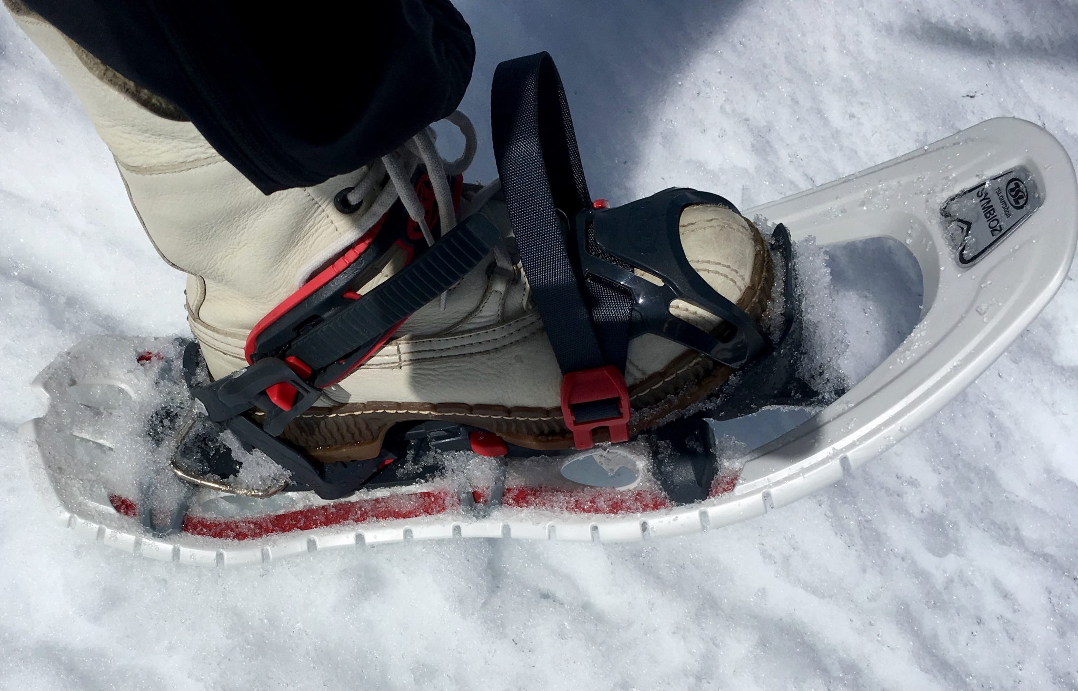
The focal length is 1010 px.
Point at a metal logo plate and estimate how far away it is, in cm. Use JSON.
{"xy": [990, 212], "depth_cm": 61.8}
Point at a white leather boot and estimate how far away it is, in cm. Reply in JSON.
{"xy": [310, 233], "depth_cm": 49.1}
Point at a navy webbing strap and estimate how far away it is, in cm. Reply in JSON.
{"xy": [555, 243], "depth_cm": 50.2}
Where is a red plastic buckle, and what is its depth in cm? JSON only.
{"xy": [595, 392], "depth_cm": 53.2}
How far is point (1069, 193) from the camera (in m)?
0.58
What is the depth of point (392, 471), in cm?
67.7
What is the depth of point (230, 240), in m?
0.49
